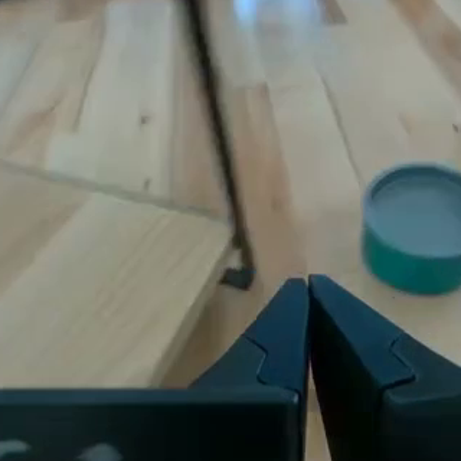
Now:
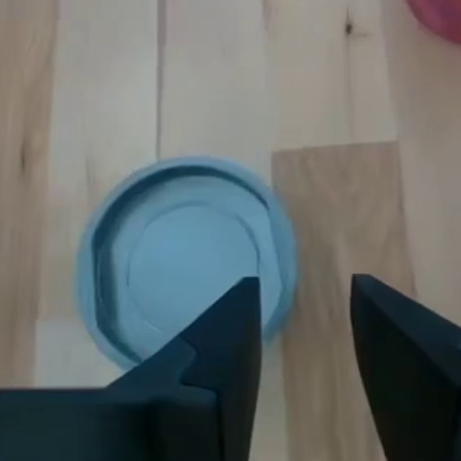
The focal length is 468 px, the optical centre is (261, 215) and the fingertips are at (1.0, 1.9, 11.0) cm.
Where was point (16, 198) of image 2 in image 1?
[276, 222]
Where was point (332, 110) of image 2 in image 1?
out of view
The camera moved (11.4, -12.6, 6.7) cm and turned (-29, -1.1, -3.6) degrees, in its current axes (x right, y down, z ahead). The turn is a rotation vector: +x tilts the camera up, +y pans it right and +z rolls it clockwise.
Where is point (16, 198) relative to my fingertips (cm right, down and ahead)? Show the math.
Same point in image 1: (276, 222)
Lens distortion: small
Corrected for the turn = (276, 222) rotated by (29, 1.1, 3.6) degrees = (296, -34)
Shift in x = 296 − 16 = 280 px
Pixels from centre = 296 − 261 = 35 px
Depth = (focal length × move right − pixels from centre × move ahead) / shift = (468 × 11.4 − 35 × 6.7) / 280 = (5335.2 − 234.5) / 280 = 5100.7 / 280 = 18.2 cm
Right of the camera = (x − centre x) × depth / focal length = (16 − 261) × 18.2 / 468 = -9.5 cm
Down from the camera = (y − centre y) × depth / focal length = (198 − 215) × 18.2 / 468 = -0.7 cm
From the fingertips = (right, down, depth) − fingertips = (-9.5, -0.7, 18.2) − (1.0, 1.9, 11.0) = (-10.5, -2.6, 7.2) cm
Between the fingers? no
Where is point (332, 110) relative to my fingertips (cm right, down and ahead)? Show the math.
Same point in image 1: out of view, so can't triangulate
Depth by eye ≈ 17.8 cm
Right of the camera = (x − centre x) × depth / focal length = (332 − 261) × 17.8 / 468 = 2.7 cm
Down from the camera = (y − centre y) × depth / focal length = (110 − 215) × 17.8 / 468 = -4.0 cm
From the fingertips = (right, down, depth) − fingertips = (2.7, -4.0, 17.8) − (1.0, 1.9, 11.0) = (1.7, -5.9, 6.8) cm
Between the fingers? no
